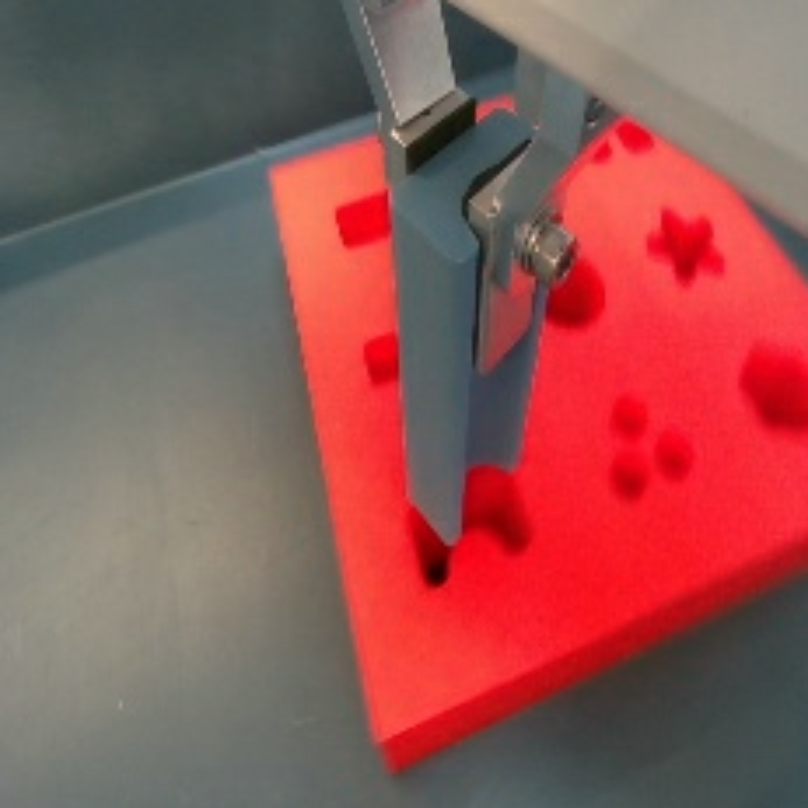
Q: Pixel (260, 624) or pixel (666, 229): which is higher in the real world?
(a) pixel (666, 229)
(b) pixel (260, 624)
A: (a)
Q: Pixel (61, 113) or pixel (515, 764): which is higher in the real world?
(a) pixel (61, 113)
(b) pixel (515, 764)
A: (a)
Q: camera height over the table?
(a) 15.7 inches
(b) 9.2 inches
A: (b)
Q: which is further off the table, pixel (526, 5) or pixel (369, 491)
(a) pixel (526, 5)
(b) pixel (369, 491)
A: (a)
